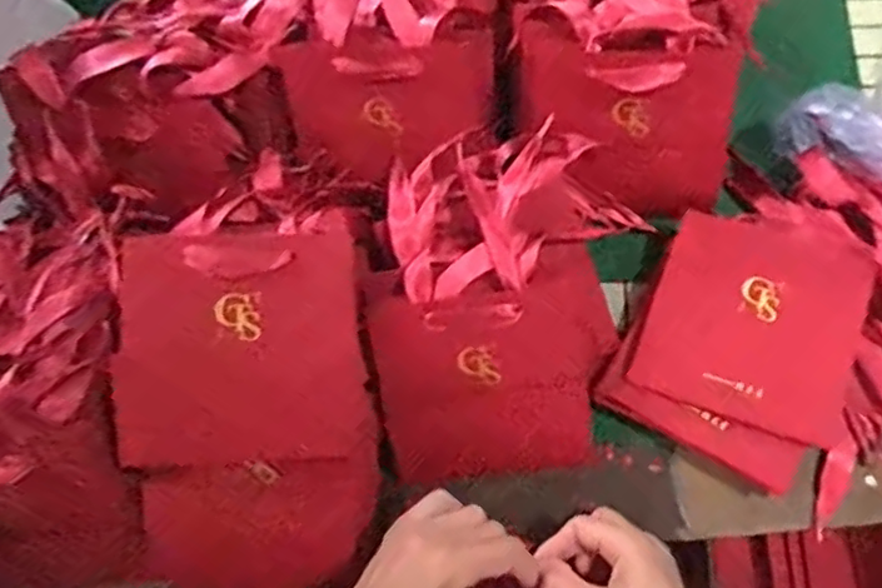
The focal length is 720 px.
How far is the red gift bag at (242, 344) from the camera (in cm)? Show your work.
Edge pixels: (110, 368), (366, 368)
Physical size ≈ 16.5 cm
Size in the image = 366 - 110 = 256 px
Distance = focal length · physical size / size in the image = 720 · 16.5 / 256 = 46.4 cm
